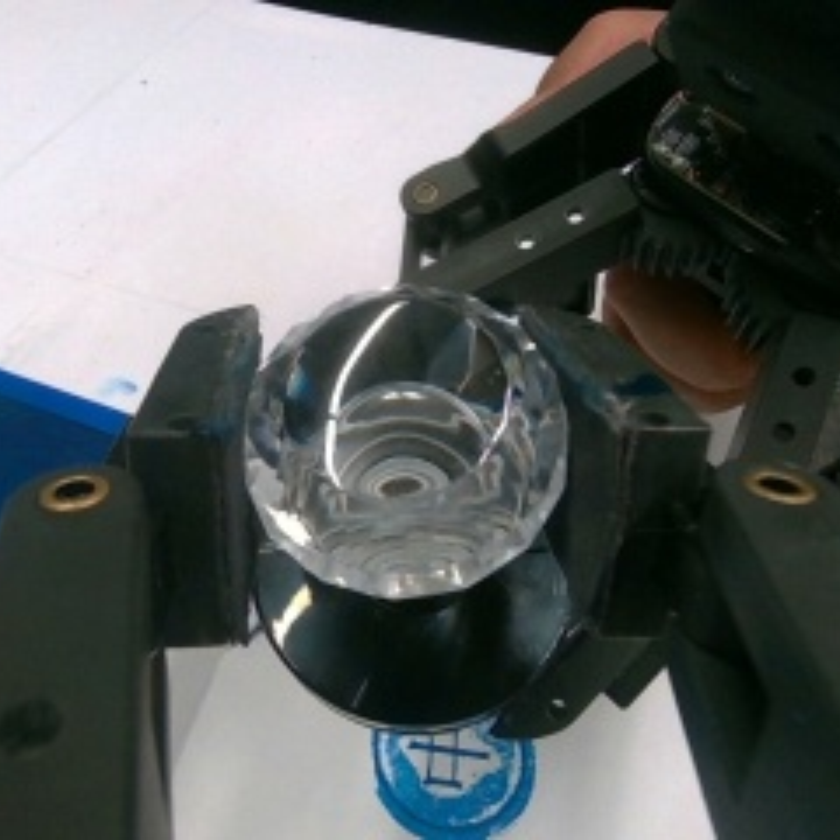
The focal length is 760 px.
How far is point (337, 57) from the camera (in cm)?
44.5
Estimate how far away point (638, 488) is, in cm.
8.0
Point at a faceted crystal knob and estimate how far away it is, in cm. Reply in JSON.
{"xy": [404, 404], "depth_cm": 8.7}
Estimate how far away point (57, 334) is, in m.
0.286
